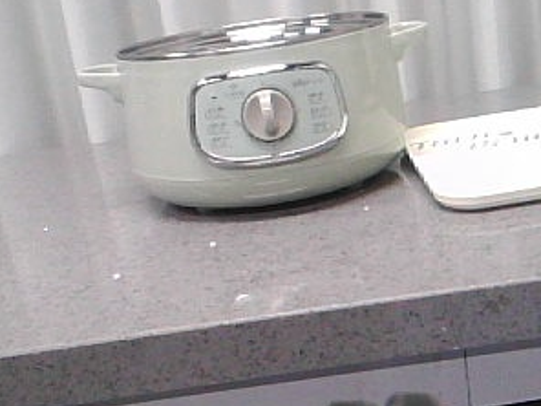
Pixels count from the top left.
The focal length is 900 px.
Prompt: Camera distance of the pot seen at <258, 114>? Use centimetres.
Response: ~67.9cm

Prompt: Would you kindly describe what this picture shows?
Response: A pale green electric cooking pot with a front dial sits on a speckled grey countertop, with a white board to its right and a pale curtain-like backdrop behind it.

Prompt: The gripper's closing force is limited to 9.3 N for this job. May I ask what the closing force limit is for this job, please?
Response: The closing force is limited to 9.3 N.

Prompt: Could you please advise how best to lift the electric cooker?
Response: Hold both side handles

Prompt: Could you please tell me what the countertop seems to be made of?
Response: Speckled stone or a stone-like composite

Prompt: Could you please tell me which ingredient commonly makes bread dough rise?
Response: Yeast

Prompt: Report the depth value at pixel <413, 75>. Use centimetres.
Response: ~113.5cm

